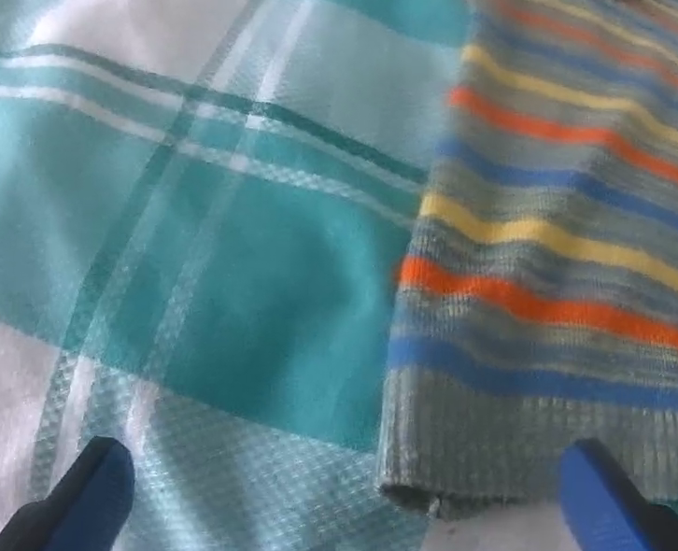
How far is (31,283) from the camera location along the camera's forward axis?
0.127 meters

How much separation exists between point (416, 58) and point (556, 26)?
0.277 ft

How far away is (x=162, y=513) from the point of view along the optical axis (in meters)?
0.118

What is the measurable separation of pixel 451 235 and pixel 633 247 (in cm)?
6.6

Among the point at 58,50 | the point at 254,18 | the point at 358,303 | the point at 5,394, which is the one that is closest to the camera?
the point at 5,394

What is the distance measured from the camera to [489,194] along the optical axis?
17.2 centimetres

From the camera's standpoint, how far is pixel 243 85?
0.578ft

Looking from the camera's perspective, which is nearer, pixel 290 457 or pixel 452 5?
pixel 290 457

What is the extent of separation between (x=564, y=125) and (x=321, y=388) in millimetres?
135

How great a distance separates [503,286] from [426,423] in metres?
0.049

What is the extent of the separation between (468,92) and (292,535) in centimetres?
15.4

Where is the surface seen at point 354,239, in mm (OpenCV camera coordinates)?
(4, -10, 154)

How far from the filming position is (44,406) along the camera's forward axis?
11.8cm

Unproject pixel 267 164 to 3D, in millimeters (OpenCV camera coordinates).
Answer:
(-20, -31, 161)

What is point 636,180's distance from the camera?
0.613 ft

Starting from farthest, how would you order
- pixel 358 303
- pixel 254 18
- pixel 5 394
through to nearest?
pixel 254 18 → pixel 358 303 → pixel 5 394

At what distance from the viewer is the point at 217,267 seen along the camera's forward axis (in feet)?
0.464

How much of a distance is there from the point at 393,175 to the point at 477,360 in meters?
0.063

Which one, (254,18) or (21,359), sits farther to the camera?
(254,18)

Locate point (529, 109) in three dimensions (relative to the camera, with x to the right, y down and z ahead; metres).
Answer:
(0.070, -0.061, 0.198)

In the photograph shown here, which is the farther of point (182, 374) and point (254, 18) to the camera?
point (254, 18)

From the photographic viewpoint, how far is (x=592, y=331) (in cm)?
15.2

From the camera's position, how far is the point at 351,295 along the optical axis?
0.146 metres
